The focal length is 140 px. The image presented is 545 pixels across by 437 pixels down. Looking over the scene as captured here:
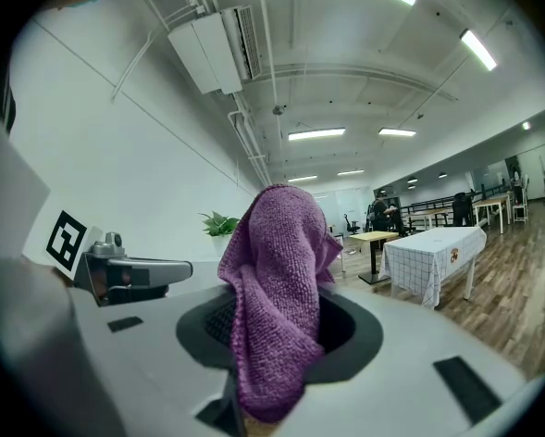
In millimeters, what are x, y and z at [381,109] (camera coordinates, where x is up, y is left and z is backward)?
(2759, -2760, -2367)

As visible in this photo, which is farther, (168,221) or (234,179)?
(234,179)

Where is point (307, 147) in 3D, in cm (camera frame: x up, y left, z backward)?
(239.4, -117.6, -428.9)

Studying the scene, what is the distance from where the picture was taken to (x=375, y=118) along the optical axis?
8.867ft

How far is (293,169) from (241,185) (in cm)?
292.6

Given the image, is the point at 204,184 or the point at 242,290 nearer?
the point at 242,290

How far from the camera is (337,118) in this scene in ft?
9.44

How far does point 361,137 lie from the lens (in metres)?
3.67

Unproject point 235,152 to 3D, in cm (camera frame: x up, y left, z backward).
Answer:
(152.4, 86.9, -298.9)

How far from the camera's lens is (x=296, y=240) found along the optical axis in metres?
0.08

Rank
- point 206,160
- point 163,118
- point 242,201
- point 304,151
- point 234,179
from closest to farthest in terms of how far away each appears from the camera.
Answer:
point 163,118 < point 206,160 < point 234,179 < point 242,201 < point 304,151

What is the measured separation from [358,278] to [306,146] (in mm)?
4102

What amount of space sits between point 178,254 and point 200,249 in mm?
354

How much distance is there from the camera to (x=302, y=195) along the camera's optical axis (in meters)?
0.10

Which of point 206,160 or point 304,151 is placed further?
point 304,151

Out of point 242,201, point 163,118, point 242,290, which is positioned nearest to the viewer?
point 242,290

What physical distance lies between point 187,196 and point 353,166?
19.232ft

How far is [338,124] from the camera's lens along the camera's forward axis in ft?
10.27

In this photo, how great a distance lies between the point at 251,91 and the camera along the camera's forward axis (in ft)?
6.65

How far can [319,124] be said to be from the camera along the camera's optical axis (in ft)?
10.32

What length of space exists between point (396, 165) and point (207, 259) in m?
5.71

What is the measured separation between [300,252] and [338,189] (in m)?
5.85

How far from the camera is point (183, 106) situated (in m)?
1.24
